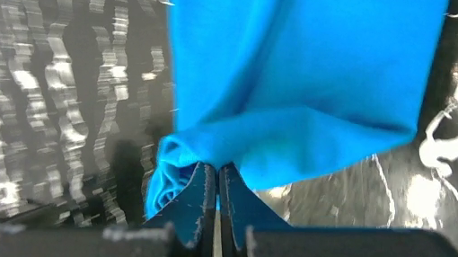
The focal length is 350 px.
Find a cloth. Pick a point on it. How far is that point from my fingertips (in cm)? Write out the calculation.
Where the fingertips would meet: pixel (217, 166), depth: about 14.9 cm
Cloth: pixel (306, 13), depth: about 18.4 cm
Forward = object depth - fingertip depth = 18.4 - 14.9 = 3.5 cm
Right of the fingertips: about 4.6 cm
Down from the fingertips: about -7.6 cm
Distance = sqrt(forward^2 + right^2 + down^2) = sqrt(3.5^2 + 4.6^2 + (-7.6)^2) = 9.5 cm
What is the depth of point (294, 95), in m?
0.197
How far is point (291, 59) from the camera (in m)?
0.193
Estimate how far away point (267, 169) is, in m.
0.181
